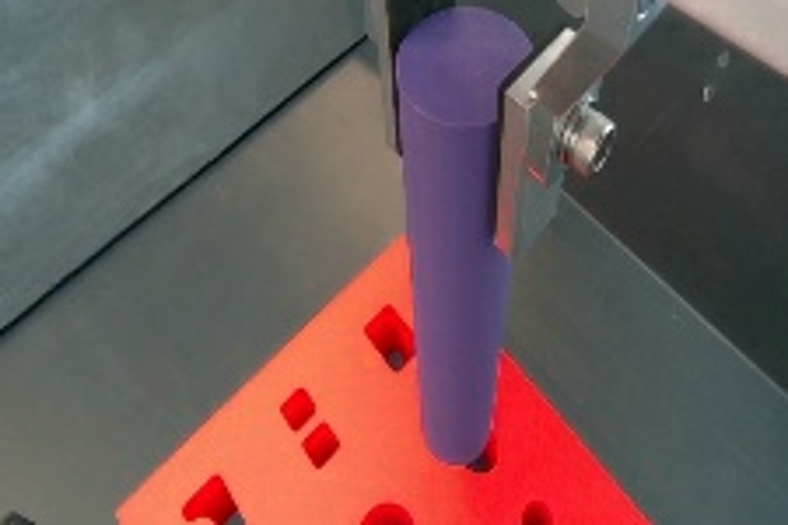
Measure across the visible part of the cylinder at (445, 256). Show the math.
Physical size ≈ 14.2 cm
Edge pixels: (428, 447), (468, 8)
Size in the image = √((468 - 428)² + (447 - 8)²) = 441 px
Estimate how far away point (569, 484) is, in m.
0.33
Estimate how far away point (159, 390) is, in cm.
41.2
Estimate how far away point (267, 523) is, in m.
0.32
